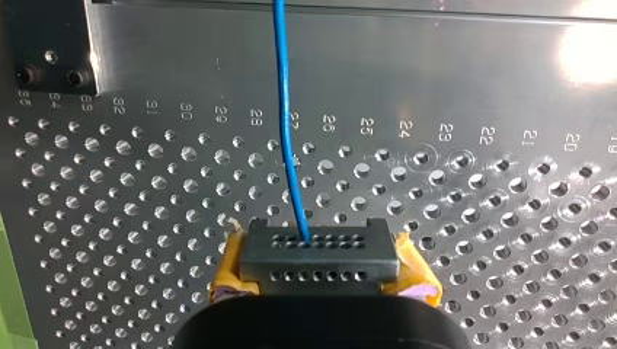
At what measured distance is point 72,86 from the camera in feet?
0.787

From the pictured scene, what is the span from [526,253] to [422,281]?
0.158m

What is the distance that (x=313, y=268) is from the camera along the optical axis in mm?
111

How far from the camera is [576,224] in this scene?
0.231 metres

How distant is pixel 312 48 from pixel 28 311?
0.282m

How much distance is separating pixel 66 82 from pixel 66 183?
67 millimetres

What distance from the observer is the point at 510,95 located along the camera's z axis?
0.212 m

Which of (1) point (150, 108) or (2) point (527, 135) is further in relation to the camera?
(1) point (150, 108)

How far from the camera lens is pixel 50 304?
31.5cm

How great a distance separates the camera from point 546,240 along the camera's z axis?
0.237 meters

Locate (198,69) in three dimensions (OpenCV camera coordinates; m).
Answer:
(-0.059, -0.063, 0.233)

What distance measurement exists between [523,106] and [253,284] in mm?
167

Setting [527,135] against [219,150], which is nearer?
[527,135]

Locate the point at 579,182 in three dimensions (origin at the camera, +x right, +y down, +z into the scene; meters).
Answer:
(0.136, -0.002, 0.222)

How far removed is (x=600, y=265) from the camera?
0.778ft

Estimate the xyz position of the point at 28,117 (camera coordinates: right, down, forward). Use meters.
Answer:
(-0.167, -0.041, 0.260)

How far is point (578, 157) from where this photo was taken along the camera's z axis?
0.715 ft

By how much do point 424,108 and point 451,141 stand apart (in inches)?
0.90

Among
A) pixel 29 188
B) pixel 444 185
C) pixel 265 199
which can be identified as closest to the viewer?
pixel 444 185

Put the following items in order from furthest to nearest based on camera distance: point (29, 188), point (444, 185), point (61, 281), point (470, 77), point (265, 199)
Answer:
1. point (61, 281)
2. point (29, 188)
3. point (265, 199)
4. point (444, 185)
5. point (470, 77)

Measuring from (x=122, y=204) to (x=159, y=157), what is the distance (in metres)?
0.043

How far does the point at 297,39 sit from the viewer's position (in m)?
0.219

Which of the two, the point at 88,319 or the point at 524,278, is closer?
the point at 524,278
